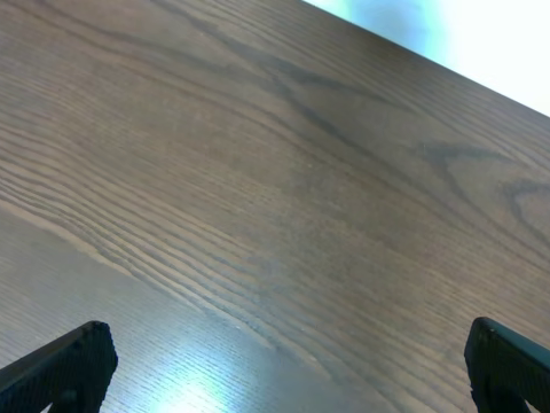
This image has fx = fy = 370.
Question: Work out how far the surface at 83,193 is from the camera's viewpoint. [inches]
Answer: Approx. 15.4 in.

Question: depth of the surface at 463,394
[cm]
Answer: Approx. 36.2 cm.

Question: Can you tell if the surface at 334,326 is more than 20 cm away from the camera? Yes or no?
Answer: Yes.

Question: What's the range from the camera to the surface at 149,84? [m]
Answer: Approx. 0.412 m.

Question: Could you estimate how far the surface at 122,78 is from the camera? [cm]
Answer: Approx. 41.3 cm.

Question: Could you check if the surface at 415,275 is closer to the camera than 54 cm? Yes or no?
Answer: Yes.

